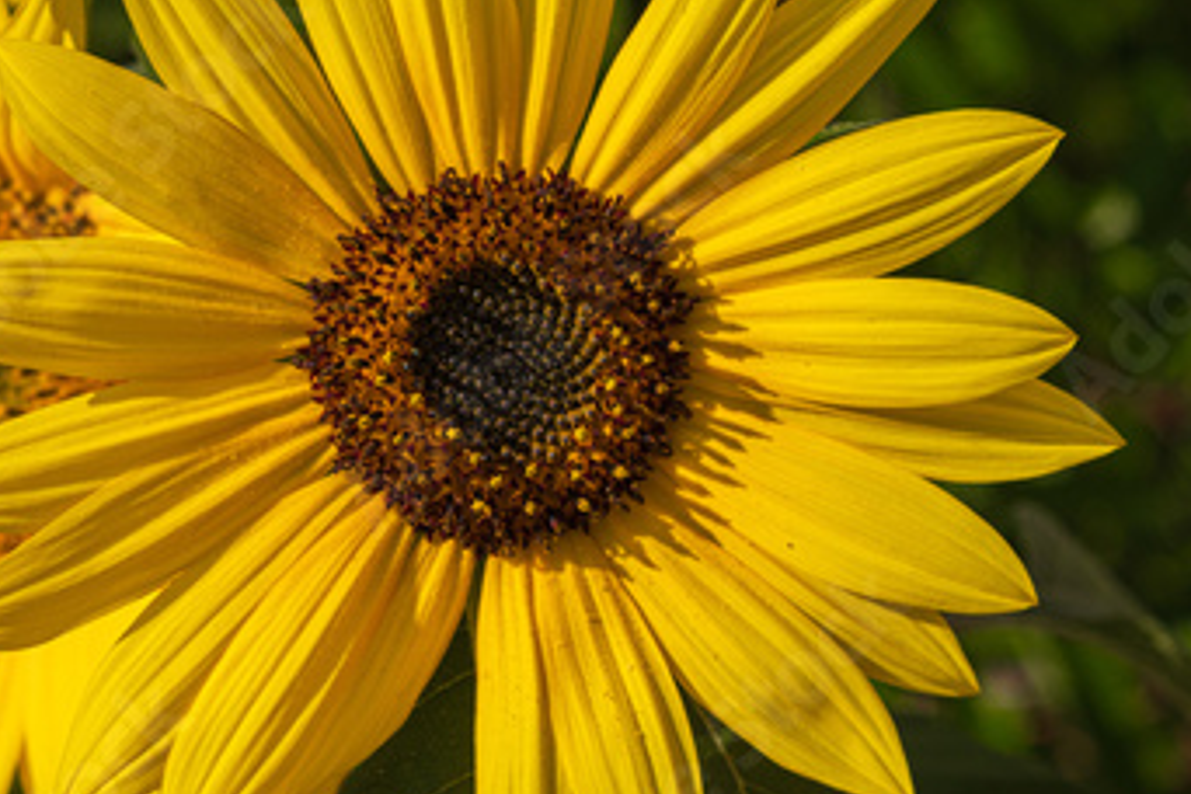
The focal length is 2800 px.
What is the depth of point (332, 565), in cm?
30.7
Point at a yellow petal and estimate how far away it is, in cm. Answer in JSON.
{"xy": [92, 447], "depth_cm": 29.2}
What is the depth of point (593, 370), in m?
0.322
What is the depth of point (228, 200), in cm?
29.8
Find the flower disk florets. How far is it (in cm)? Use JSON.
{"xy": [499, 356], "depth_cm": 32.5}
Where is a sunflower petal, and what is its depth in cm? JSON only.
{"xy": [106, 308], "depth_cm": 29.0}
